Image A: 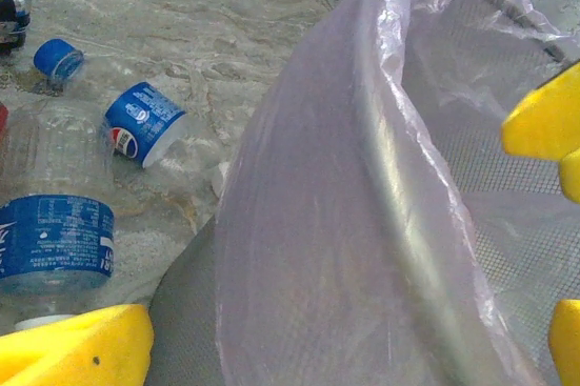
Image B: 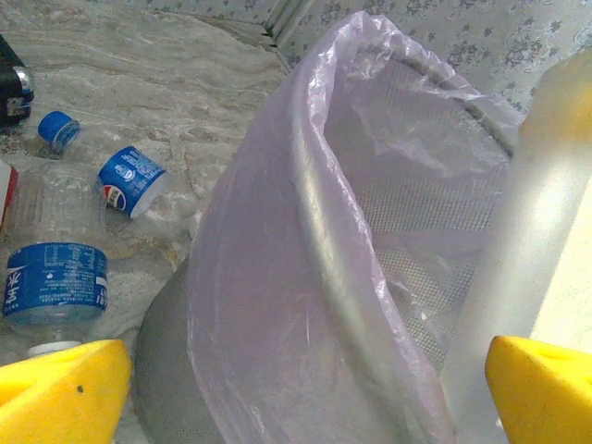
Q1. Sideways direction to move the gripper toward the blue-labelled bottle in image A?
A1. Left.

